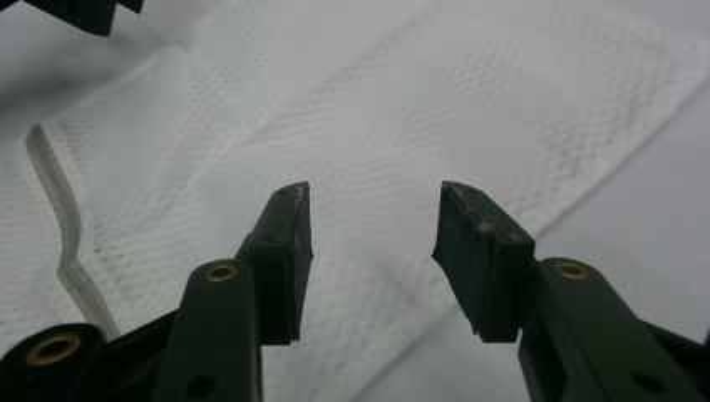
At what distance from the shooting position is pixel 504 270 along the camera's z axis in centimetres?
7.4

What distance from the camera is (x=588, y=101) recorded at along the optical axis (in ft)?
0.61

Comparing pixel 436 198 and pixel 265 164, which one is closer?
pixel 436 198

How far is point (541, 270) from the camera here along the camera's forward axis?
0.232ft

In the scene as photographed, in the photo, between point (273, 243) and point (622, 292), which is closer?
point (273, 243)

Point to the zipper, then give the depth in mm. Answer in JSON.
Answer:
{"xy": [64, 226], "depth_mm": 215}

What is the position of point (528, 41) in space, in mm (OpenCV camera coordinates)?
(103, -95, 213)

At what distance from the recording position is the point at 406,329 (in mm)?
152

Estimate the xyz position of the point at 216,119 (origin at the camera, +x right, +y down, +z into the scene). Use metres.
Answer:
(-0.088, -0.053, 0.233)

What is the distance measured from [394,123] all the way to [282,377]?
0.456ft

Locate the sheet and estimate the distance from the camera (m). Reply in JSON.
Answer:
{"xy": [488, 144], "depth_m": 0.186}

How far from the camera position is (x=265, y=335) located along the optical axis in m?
0.08

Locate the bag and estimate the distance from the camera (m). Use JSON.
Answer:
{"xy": [419, 108], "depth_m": 0.205}

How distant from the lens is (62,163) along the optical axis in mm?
241

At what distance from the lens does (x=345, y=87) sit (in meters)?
0.22

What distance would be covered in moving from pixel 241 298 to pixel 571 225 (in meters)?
0.15

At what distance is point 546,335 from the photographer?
0.213 feet

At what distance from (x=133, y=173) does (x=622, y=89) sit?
11.02 inches

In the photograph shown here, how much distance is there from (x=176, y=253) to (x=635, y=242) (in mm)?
216

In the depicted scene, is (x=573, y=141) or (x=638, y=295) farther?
(x=573, y=141)
